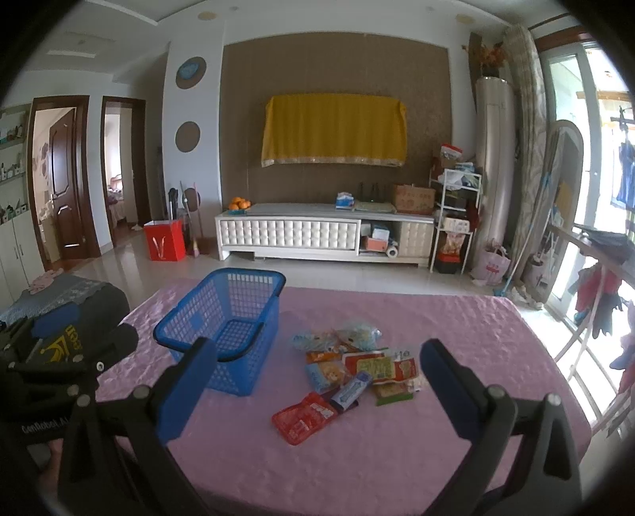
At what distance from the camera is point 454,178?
1.47 m

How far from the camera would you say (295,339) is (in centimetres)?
43.4

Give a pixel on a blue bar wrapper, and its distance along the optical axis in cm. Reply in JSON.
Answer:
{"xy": [352, 391], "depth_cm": 35.2}

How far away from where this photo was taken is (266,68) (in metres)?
1.53

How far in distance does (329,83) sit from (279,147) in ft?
2.30

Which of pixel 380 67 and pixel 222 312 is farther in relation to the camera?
pixel 380 67

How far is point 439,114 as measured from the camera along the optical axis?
1559 millimetres

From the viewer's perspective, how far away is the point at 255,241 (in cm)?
184.7

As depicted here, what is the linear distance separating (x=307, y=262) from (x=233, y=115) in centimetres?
147.2

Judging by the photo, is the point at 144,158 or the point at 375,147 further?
the point at 144,158

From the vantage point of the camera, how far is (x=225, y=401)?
0.35m

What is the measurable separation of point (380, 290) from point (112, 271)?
241.1 cm

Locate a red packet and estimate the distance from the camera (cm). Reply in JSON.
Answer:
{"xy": [304, 417], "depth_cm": 32.3}

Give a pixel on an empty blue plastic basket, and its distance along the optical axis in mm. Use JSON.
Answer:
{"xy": [226, 314], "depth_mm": 549}

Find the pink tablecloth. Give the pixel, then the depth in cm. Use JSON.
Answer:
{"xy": [397, 457], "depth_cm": 26.2}

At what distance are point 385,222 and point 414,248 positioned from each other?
0.989 feet

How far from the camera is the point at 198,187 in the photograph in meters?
1.99

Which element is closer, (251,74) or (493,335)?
(493,335)

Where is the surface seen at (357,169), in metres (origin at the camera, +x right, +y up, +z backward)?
(0.318, 0.813, -1.850)

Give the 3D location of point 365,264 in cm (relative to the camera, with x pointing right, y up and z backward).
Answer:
(36.3, 3.8, -187.6)

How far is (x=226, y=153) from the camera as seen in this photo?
1891 mm
